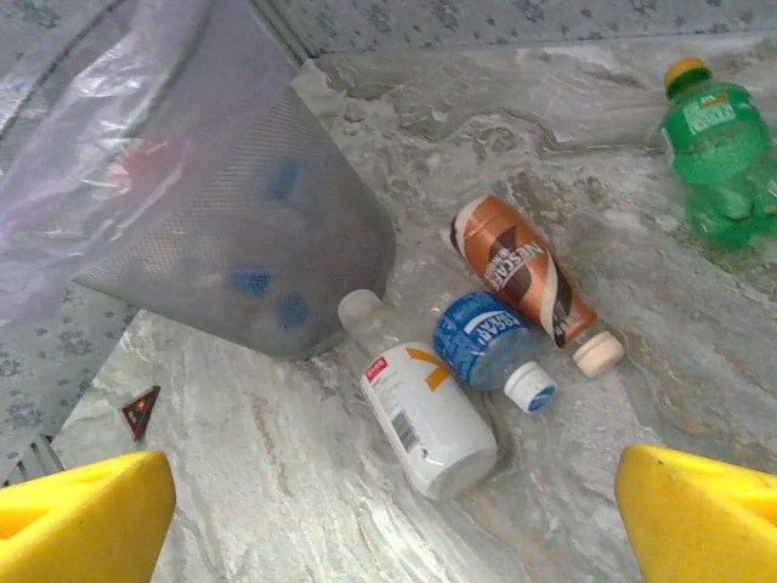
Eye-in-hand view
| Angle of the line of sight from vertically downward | 41° |
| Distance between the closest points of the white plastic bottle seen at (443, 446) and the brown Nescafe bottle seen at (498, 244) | 66 mm |
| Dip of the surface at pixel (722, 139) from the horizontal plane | 7° |
